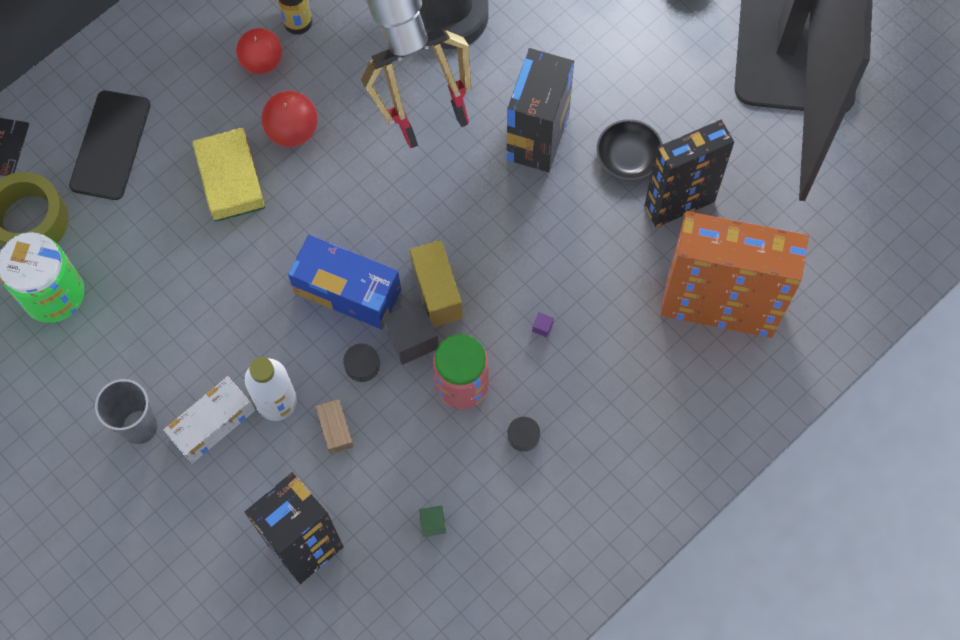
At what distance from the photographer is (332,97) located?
223.6 centimetres

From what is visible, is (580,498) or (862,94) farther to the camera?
(862,94)

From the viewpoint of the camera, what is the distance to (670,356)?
2102 millimetres

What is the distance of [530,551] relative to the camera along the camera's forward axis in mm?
2017

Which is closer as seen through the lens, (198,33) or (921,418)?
(198,33)

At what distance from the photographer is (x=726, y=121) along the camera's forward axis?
7.274 ft

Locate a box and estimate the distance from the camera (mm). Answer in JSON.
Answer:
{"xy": [345, 281], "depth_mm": 2064}

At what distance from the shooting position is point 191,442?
2022mm

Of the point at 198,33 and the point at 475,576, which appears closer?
the point at 475,576

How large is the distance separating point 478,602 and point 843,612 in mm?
945

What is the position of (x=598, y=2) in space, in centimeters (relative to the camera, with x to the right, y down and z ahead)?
(17.2, -46.1, 228.3)

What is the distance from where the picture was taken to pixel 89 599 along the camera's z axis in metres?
2.00

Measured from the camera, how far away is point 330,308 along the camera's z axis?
2.13 m

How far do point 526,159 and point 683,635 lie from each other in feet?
3.13

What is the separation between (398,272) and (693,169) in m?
0.41

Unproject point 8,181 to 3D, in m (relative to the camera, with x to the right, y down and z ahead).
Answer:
(-0.644, -0.189, 2.145)

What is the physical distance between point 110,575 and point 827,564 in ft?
4.23

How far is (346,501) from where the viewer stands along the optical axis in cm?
204.1

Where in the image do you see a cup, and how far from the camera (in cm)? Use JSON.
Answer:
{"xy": [126, 411], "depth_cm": 206.6}
